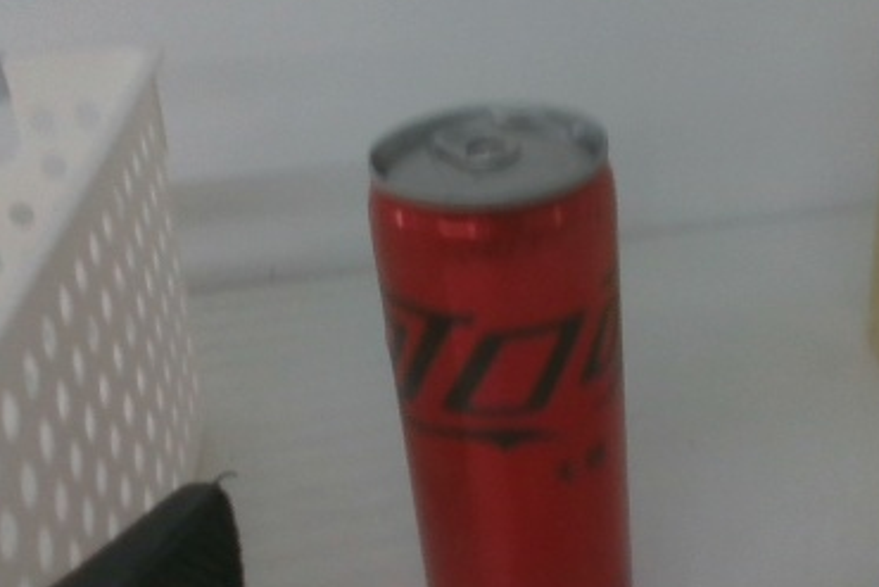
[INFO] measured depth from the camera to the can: 23 cm
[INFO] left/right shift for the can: left 1 cm
